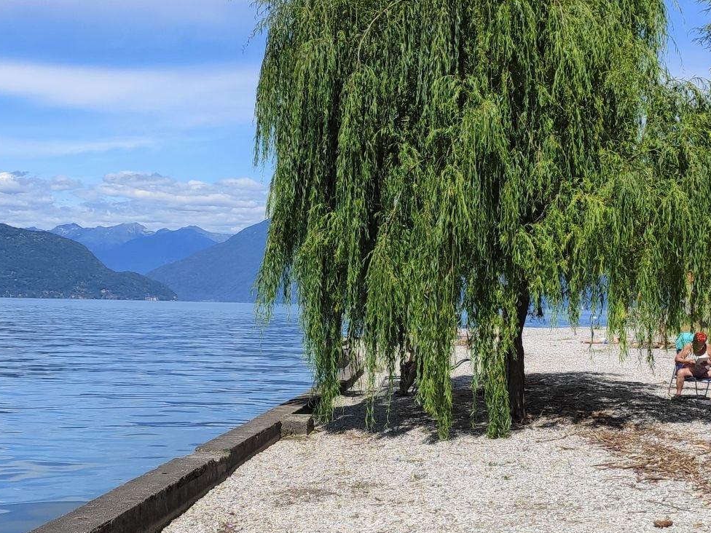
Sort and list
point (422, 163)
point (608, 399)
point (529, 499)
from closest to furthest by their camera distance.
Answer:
point (529, 499) < point (422, 163) < point (608, 399)

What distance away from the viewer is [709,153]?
1363 cm

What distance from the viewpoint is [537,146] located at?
13318 mm

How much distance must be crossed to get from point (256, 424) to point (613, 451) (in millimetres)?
4710

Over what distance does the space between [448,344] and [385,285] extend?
1.13 meters

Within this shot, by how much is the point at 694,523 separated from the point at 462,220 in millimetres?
4977

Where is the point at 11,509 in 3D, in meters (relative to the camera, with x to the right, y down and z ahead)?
(-4.29, 3.03, 12.22)

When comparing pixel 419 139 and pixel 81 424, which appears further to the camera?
pixel 81 424

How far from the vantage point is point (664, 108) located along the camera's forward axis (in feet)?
46.8

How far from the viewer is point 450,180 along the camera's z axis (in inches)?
496

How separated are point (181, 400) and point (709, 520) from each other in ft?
64.2

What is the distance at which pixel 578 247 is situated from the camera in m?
12.7

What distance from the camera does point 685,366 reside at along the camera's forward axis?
18.0 meters

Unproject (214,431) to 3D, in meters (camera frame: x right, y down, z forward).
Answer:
(-2.88, 3.37, 20.54)

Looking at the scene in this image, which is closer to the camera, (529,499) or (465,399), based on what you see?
(529,499)

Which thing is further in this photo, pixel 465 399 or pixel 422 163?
pixel 465 399

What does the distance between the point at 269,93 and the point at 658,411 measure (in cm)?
794

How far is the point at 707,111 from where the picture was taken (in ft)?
47.6

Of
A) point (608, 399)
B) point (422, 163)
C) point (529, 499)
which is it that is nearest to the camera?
point (529, 499)

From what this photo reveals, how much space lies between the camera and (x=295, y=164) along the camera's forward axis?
44.1 feet

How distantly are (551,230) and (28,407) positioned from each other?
1541 cm

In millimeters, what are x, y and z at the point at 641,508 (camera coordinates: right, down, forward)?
(2478, 2128, 9187)

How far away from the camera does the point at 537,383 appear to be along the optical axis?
20.9 m
